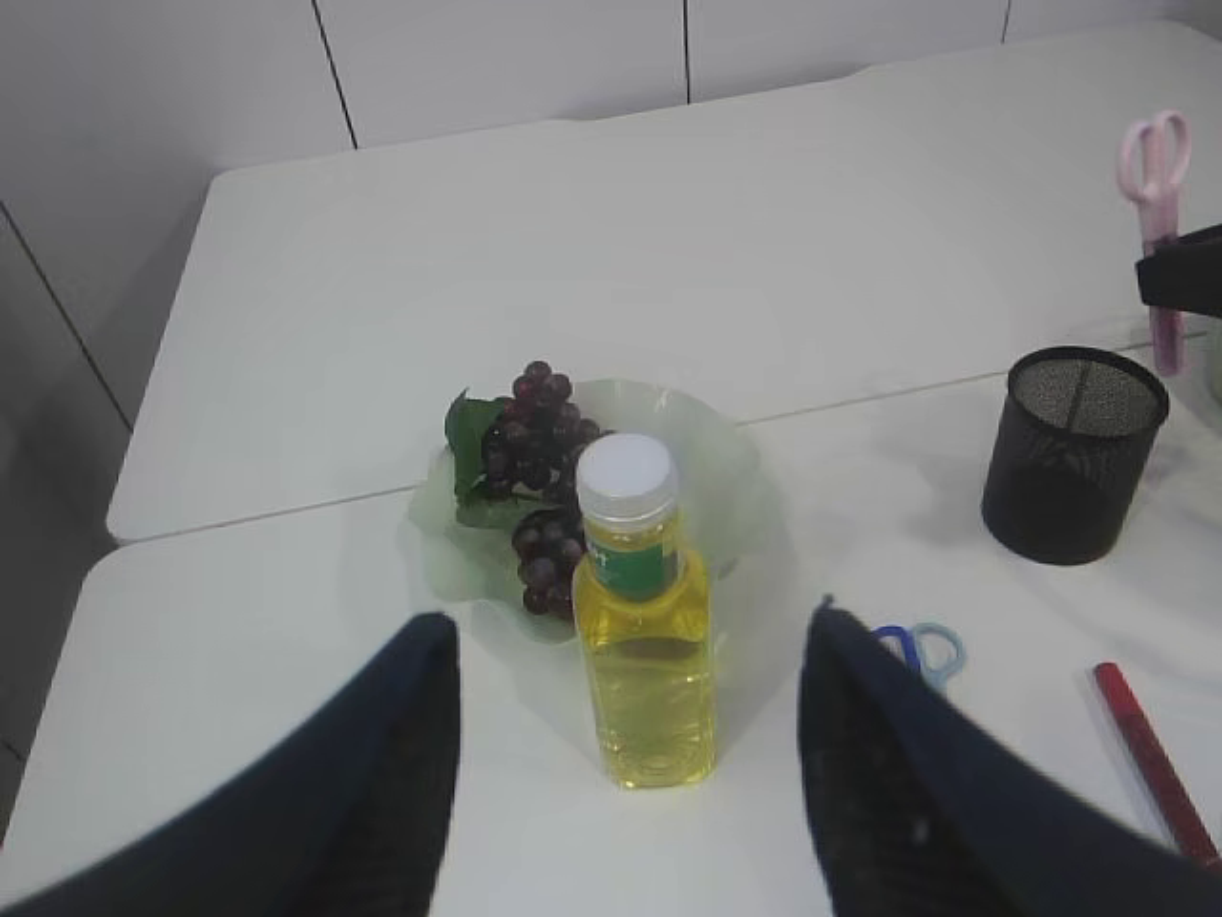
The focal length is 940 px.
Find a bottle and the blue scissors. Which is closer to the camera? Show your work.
Bottle: at (638, 583), depth: about 38.8 cm
Blue scissors: at (909, 639), depth: about 53.1 cm
Compare the depths: 38.8 < 53.1
Closer to the camera: bottle
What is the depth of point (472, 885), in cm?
45.4
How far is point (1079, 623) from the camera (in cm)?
53.3
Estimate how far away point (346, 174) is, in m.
1.042
